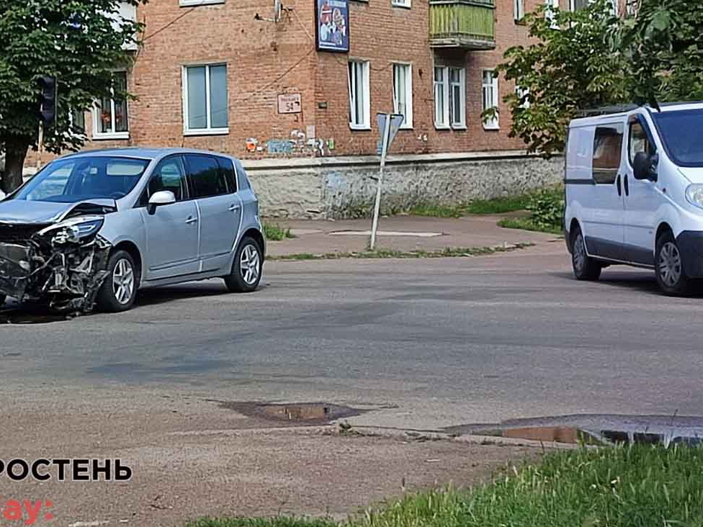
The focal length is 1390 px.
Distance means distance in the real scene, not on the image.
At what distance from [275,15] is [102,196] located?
1947cm

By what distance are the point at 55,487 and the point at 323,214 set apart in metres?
27.1

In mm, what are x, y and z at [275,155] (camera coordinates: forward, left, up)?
(33920, 1850, 2621)

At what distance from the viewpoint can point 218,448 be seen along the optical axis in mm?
7447

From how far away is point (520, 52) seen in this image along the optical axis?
33111 mm

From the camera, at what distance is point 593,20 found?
30.6 m

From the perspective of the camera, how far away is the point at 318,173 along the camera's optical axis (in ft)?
109

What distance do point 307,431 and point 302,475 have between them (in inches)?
46.8

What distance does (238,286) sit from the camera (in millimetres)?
16742

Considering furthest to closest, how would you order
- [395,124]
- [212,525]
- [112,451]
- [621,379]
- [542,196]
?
1. [542,196]
2. [395,124]
3. [621,379]
4. [112,451]
5. [212,525]

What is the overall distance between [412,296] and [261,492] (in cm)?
970

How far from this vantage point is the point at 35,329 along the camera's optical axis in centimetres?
1312

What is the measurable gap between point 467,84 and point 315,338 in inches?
1157

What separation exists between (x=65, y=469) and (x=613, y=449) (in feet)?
8.88

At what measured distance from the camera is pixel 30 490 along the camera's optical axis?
6516 millimetres

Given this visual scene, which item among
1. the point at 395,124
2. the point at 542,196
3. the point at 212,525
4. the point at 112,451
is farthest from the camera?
the point at 542,196

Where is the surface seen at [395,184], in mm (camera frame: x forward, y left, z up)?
(36411, -1157, 2060)

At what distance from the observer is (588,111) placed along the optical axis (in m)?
19.2

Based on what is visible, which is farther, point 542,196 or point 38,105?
point 542,196

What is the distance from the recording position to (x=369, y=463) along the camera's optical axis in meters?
7.06

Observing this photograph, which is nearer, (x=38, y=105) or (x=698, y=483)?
(x=698, y=483)

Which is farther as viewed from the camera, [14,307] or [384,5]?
[384,5]

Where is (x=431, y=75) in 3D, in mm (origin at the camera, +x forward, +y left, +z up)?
(38536, -2220, 5186)
